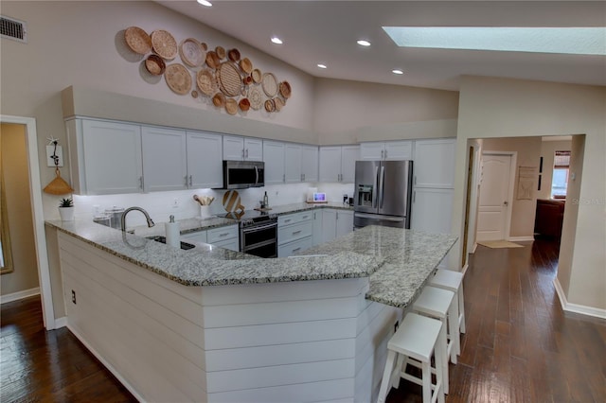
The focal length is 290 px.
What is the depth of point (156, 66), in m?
3.650
